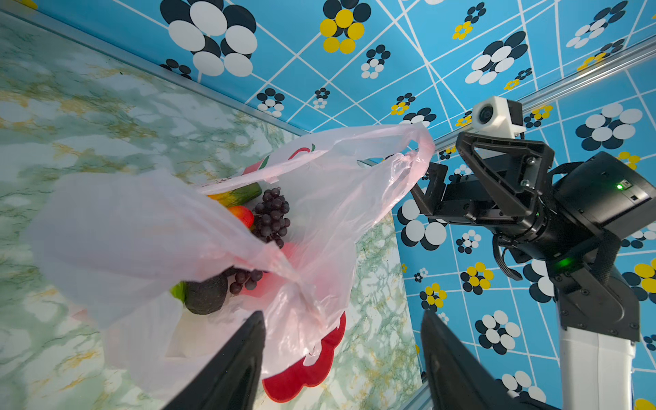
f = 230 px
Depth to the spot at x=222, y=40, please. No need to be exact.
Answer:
Depth: 43 cm.
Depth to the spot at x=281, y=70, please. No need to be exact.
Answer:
Depth: 51 cm.
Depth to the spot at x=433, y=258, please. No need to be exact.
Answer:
Depth: 83 cm.
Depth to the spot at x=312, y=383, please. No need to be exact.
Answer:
Depth: 42 cm.
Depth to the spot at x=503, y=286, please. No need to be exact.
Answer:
Depth: 68 cm.
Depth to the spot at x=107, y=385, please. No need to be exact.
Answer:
Depth: 28 cm.
